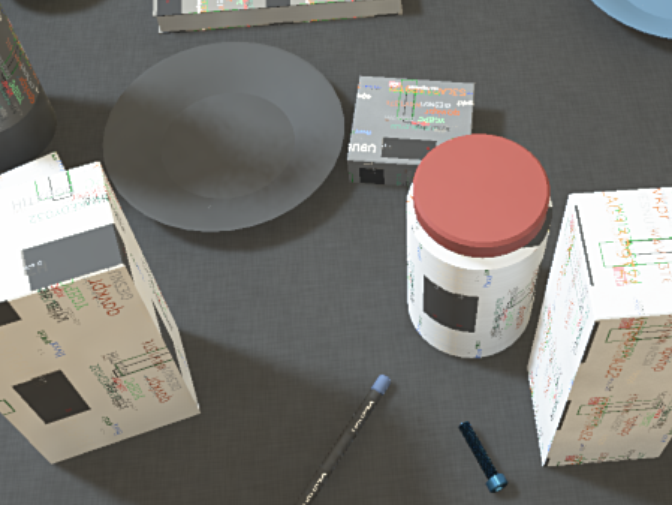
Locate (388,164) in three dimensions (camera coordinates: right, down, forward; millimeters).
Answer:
(37, -62, 662)

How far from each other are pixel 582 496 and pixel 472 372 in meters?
0.103

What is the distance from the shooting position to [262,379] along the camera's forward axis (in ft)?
2.012

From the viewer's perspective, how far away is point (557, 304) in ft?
1.591

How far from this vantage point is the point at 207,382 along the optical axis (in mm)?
615

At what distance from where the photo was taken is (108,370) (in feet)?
1.717

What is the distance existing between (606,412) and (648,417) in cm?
2.8

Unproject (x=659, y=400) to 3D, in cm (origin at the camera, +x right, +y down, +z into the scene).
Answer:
(16.9, 7.8, 48.6)

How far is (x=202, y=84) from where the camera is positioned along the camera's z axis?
734mm

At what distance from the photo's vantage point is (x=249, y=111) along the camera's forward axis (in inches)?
28.46

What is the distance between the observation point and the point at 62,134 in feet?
2.390

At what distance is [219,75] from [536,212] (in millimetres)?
326

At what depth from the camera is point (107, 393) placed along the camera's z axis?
0.543m

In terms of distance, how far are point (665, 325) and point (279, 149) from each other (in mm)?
364
